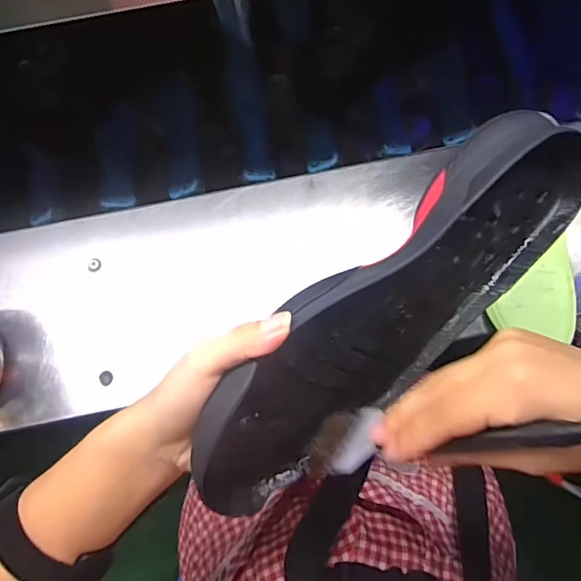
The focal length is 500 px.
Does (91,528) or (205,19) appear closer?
(91,528)

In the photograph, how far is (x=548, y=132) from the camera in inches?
10.92

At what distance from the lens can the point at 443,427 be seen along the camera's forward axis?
0.23 m

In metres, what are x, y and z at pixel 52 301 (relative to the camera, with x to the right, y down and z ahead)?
(-0.291, 0.013, 0.625)

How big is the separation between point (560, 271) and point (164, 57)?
594 millimetres

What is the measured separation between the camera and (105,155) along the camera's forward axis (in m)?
0.71

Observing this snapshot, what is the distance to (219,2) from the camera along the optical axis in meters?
0.71

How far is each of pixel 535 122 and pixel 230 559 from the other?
44.4 cm

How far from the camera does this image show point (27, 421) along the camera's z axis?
23.64 inches

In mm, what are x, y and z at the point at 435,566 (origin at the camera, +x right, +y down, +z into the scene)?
(124, 236, 425)

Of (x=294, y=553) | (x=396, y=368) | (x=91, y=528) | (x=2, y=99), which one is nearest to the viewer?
(x=91, y=528)

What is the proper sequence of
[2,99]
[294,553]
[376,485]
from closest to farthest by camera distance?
[294,553]
[376,485]
[2,99]

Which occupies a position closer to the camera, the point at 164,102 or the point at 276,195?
the point at 276,195

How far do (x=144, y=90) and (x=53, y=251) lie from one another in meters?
0.27

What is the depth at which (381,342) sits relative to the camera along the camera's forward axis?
32.3 centimetres

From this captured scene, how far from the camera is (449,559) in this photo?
0.43 m

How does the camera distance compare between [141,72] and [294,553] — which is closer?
[294,553]

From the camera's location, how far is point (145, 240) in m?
0.62

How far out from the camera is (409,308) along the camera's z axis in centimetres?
31.6

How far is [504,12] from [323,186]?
0.38m

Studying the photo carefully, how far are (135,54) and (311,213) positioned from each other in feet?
1.14

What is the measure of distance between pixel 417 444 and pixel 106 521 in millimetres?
186

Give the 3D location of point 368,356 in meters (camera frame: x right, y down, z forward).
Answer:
(0.051, 0.043, 0.323)
